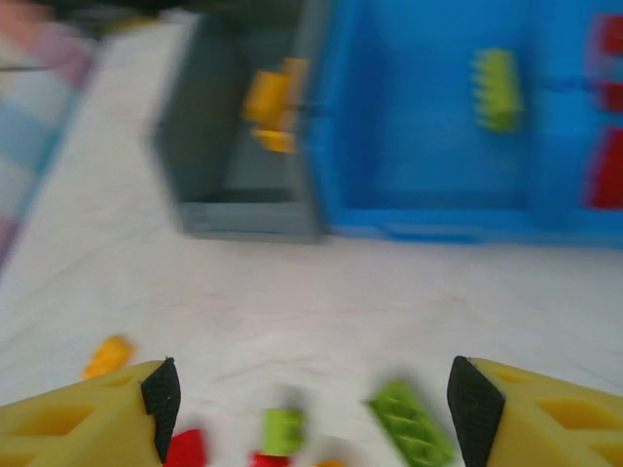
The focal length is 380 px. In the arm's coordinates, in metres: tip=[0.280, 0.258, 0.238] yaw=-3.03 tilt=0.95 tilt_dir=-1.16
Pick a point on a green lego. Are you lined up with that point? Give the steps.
Green lego: pixel (421, 442)
Where the gripper would land if lowered straight down: (429, 400)
Gap right in the image ≈ -0.007 m
Gap up in the image ≈ -0.026 m
Image right, in the arm's axes = (cos(yaw), sin(yaw)) = (cos(-3.03), sin(-3.03)) = (-0.994, -0.111)
Image up, in the arm's axes = (-sin(yaw), cos(yaw)) = (0.111, -0.994)
Move = gap right × image right + gap up × image up = -0.007 × (-0.994, -0.111) + (-0.026) × (0.111, -0.994) = (0.004, 0.027) m
New position = tip + move = (0.280, 0.258) + (0.004, 0.027) = (0.284, 0.285) m
Distance to move = √(0.004² + 0.027²) = 0.027 m
Lined up (within 0.02 m)? 0.027 ≥ 0.02, so no
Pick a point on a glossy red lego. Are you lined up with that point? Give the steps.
Glossy red lego: pixel (187, 449)
Where the gripper would land if lowered straight down: (429, 400)
Gap right in the image ≈ -0.202 m
Gap up in the image ≈ -0.036 m
Image right, in the arm's axes = (cos(yaw), sin(yaw)) = (cos(-3.03), sin(-3.03)) = (-0.994, -0.111)
Image up, in the arm's axes = (-sin(yaw), cos(yaw)) = (0.111, -0.994)
Move = gap right × image right + gap up × image up = -0.202 × (-0.994, -0.111) + (-0.036) × (0.111, -0.994) = (0.197, 0.058) m
New position = tip + move = (0.280, 0.258) + (0.197, 0.058) = (0.477, 0.316) m
Distance to move = √(0.197² + 0.058²) = 0.205 m
Lined up (within 0.02 m)? 0.205 ≥ 0.02, so no
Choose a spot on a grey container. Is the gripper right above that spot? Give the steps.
Grey container: pixel (238, 190)
Where the gripper would land if lowered straight down: (429, 400)
Gap right in the image ≈ -0.173 m
Gap up in the image ≈ 0.217 m
Image right, in the arm's axes = (cos(yaw), sin(yaw)) = (cos(-3.03), sin(-3.03)) = (-0.994, -0.111)
Image up, in the arm's axes = (-sin(yaw), cos(yaw)) = (0.111, -0.994)
Move = gap right × image right + gap up × image up = -0.173 × (-0.994, -0.111) + 0.217 × (0.111, -0.994) = (0.196, -0.196) m
New position = tip + move = (0.280, 0.258) + (0.196, -0.196) = (0.476, 0.062) m
Distance to move = √(0.196² + (-0.196)²) = 0.277 m
Lined up (within 0.02 m)? 0.277 ≥ 0.02, so no
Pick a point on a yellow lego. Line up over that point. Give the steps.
Yellow lego: pixel (498, 99)
Where the gripper would land if lowered straight down: (429, 400)
Gap right in the image ≈ 0.089 m
Gap up in the image ≈ 0.218 m
Image right, in the arm's axes = (cos(yaw), sin(yaw)) = (cos(-3.03), sin(-3.03)) = (-0.994, -0.111)
Image up, in the arm's axes = (-sin(yaw), cos(yaw)) = (0.111, -0.994)
Move = gap right × image right + gap up × image up = 0.089 × (-0.994, -0.111) + 0.218 × (0.111, -0.994) = (-0.064, -0.227) m
New position = tip + move = (0.280, 0.258) + (-0.064, -0.227) = (0.216, 0.031) m
Distance to move = √((-0.064)² + (-0.227)²) = 0.236 m
Lined up to begin with (within 0.02 m)? 0.236 ≥ 0.02, so no
